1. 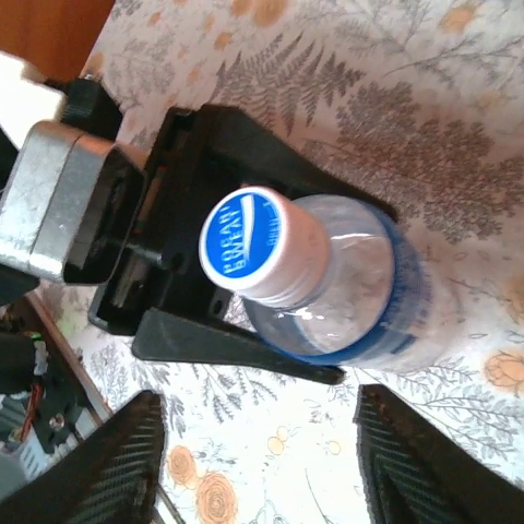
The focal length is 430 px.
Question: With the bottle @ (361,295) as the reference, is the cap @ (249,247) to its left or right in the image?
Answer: left

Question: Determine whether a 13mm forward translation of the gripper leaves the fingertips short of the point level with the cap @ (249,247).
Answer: yes

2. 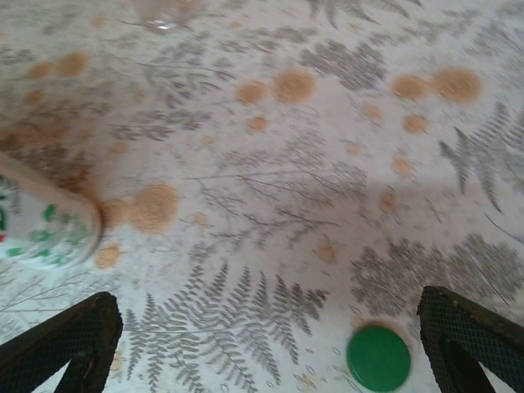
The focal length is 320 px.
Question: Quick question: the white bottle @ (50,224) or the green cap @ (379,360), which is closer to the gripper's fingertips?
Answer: the green cap

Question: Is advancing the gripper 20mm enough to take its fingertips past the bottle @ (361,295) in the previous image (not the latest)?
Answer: no

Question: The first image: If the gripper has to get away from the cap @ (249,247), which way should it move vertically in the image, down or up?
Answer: down

